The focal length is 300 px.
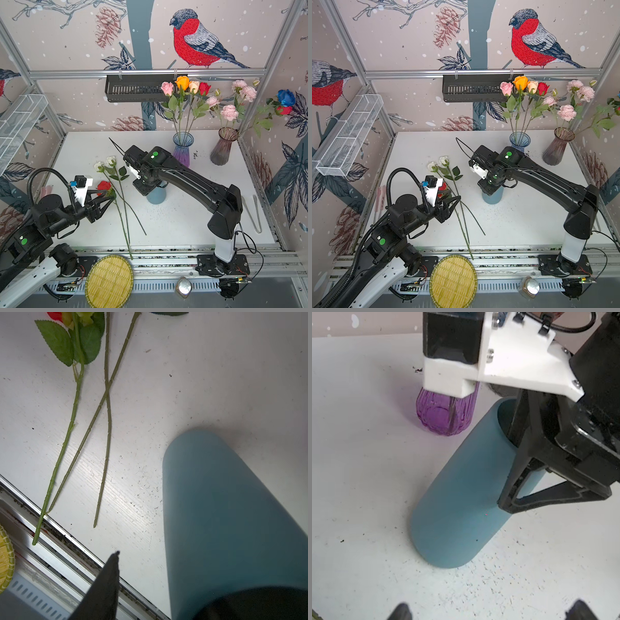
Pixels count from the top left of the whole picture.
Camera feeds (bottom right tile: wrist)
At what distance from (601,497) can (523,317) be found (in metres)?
0.114

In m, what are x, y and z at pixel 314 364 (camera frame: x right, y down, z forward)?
(-0.277, -0.177, 0.567)

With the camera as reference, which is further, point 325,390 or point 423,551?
point 325,390

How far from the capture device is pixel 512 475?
20.1 centimetres

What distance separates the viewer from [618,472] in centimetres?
15.8

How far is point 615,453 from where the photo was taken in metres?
0.153

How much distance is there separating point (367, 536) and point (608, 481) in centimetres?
31.2

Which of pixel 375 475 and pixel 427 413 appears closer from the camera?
pixel 375 475

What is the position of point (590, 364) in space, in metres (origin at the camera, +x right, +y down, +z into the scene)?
(0.071, -0.054, 0.161)

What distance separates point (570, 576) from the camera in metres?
0.443

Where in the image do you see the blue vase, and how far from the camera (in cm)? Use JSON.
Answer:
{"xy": [456, 516], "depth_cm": 31.9}

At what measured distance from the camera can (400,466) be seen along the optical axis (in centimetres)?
47.7

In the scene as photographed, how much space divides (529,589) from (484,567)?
0.068 meters

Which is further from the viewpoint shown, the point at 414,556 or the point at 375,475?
the point at 375,475

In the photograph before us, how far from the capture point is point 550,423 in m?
0.172

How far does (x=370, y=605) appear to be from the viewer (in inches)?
13.57

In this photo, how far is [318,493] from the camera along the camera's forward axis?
1.341ft

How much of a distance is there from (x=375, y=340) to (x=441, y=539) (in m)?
0.510
